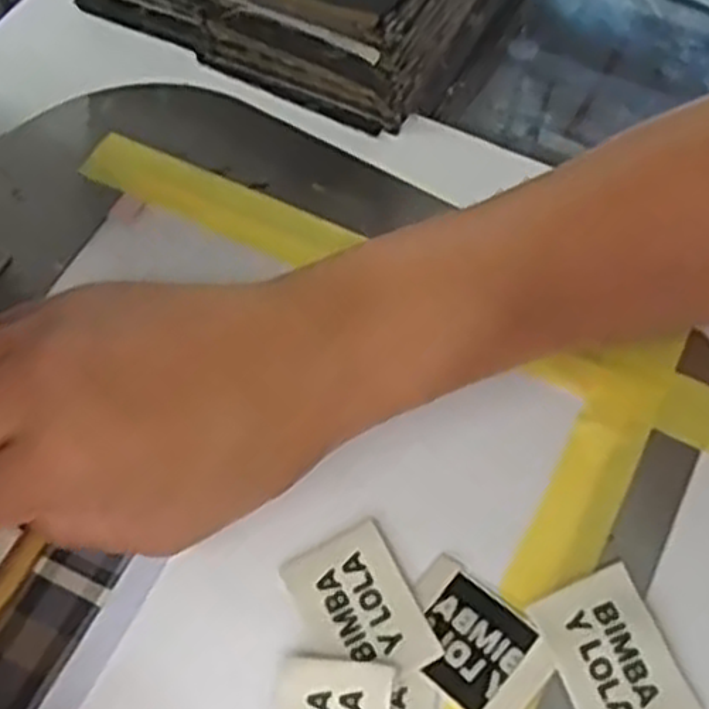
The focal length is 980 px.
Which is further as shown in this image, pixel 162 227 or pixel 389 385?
pixel 162 227

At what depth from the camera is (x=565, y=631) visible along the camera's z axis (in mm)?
301

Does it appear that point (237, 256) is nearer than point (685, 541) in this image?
No

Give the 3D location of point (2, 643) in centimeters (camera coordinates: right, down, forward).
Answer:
(-11.2, 9.1, 31.1)

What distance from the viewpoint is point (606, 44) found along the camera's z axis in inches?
17.07

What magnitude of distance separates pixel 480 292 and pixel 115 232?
166mm

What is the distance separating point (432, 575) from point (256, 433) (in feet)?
0.27

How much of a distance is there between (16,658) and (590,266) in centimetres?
21.3

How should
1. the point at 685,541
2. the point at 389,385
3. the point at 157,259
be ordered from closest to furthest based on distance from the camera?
the point at 389,385, the point at 685,541, the point at 157,259

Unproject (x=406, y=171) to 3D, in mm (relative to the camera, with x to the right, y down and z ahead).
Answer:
(21, -75, 399)

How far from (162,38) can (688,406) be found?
27.8 centimetres

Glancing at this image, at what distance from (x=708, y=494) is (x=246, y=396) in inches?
6.33

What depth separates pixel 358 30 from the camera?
1.178 ft

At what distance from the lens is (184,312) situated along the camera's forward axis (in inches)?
11.23

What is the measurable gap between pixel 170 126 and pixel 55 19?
0.295ft

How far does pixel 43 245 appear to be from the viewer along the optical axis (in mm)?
382

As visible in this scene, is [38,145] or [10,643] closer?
[10,643]

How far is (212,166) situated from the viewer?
1.323 feet

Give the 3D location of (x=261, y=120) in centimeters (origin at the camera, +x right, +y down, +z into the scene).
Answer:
(-4.0, -10.0, 41.6)

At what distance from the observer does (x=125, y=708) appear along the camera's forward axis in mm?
299

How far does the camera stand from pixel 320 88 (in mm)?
405

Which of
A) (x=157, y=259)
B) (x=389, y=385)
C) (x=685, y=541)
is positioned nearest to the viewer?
(x=389, y=385)

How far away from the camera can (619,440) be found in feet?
1.11
